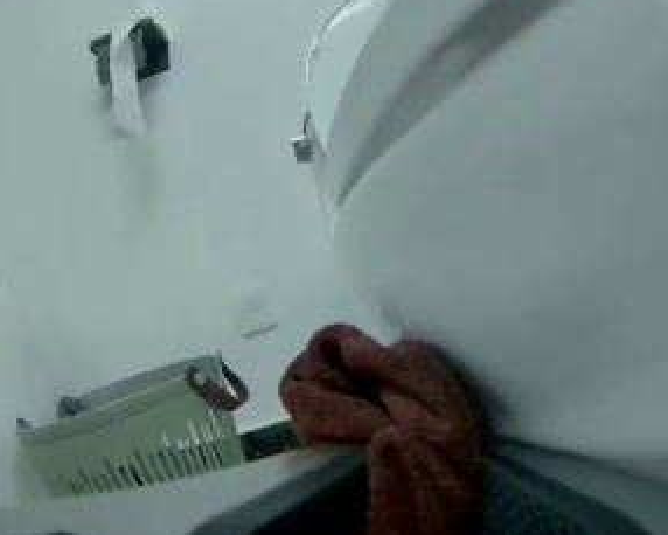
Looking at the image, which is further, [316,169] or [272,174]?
[272,174]

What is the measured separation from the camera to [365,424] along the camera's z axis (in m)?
0.098

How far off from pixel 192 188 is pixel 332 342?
2.722 ft

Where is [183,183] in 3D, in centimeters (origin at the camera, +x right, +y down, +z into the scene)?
(-36.4, -19.7, 83.9)

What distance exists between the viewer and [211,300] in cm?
83.0

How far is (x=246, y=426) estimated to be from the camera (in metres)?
0.822

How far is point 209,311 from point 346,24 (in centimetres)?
65.8

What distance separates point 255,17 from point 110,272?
0.734m

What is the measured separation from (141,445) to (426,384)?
0.462m

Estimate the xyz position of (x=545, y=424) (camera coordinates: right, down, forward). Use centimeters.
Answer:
(5.7, 4.5, 8.2)

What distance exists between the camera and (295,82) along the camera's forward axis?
82.5 cm

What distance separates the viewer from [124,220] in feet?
2.780

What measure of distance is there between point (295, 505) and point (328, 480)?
1.2 cm

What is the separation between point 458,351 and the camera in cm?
9.8

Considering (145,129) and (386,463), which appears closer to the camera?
(386,463)

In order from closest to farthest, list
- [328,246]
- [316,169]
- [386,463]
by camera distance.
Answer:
[386,463]
[316,169]
[328,246]

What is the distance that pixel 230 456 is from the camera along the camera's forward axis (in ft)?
1.713

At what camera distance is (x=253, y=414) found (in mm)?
821

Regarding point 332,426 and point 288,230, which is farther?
point 288,230

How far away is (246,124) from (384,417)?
0.858m

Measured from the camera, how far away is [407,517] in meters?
0.083

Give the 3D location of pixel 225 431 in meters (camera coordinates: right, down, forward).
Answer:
(-0.174, 0.248, 0.526)

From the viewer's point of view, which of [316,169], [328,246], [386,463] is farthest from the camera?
[328,246]
